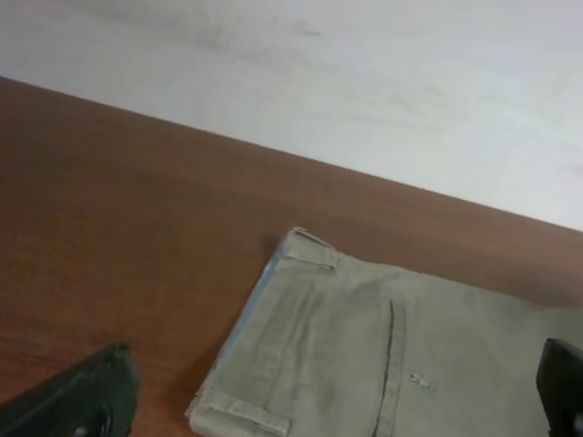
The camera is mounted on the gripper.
fingertip approach distance the waistband at x=295, y=324 (m) = 0.19
the waistband at x=295, y=324 lateral side vs the fingertips = left
